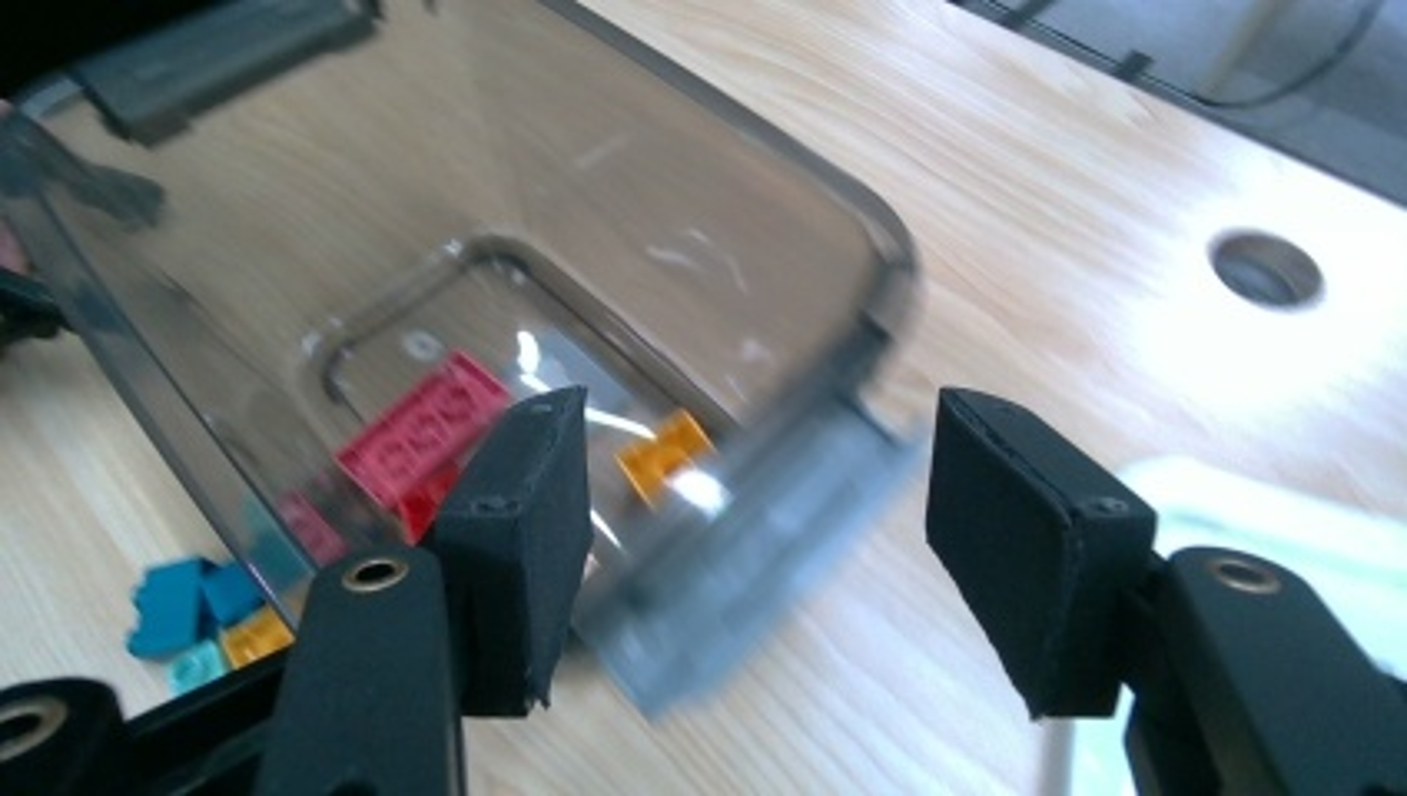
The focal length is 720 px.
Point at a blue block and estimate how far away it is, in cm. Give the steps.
Position in the image: (167, 601)
Edges: (164, 656), (169, 566)
Size in pixels = √((169 − 164)² + (656 − 566)²) = 90 px
Actual size ≈ 3.0 cm
Depth = focal length × actual size ÷ size in pixels = 720 × 3.0 ÷ 90 = 24.0 cm
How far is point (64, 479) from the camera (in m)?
0.288
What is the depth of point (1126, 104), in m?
0.399
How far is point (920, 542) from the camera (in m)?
0.272
